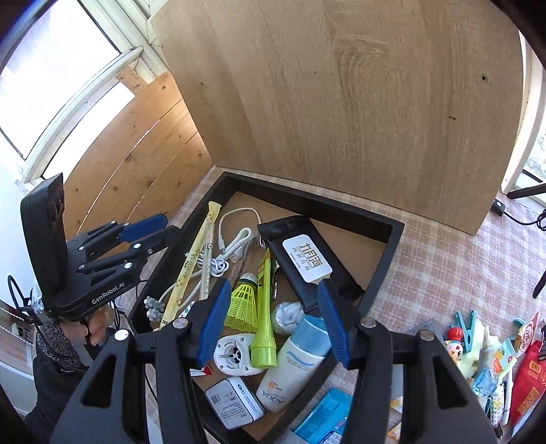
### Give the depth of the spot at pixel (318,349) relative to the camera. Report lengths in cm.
approximately 17.7 centimeters

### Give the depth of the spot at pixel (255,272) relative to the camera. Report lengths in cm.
approximately 30.7 centimeters

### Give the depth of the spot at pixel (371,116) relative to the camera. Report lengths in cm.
approximately 19.7 centimeters

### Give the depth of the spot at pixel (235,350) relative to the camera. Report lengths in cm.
approximately 21.2 centimeters

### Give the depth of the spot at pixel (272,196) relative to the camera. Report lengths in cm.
approximately 33.9 centimeters

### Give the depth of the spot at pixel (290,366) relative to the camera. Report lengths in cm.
approximately 18.0 centimeters

